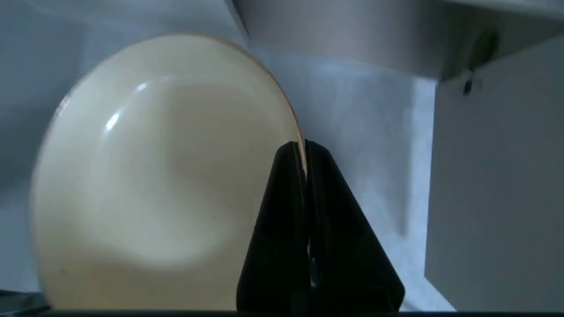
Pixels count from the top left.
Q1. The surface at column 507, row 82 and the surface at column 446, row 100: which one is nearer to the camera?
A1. The surface at column 507, row 82, it seems.

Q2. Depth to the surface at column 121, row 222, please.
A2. Close to 16.4 cm.

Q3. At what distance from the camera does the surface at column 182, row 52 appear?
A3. 14.9 cm.

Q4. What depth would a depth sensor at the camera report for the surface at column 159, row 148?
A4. That's 16.8 cm.

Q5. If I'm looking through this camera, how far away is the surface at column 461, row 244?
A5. Roughly 46.6 cm.

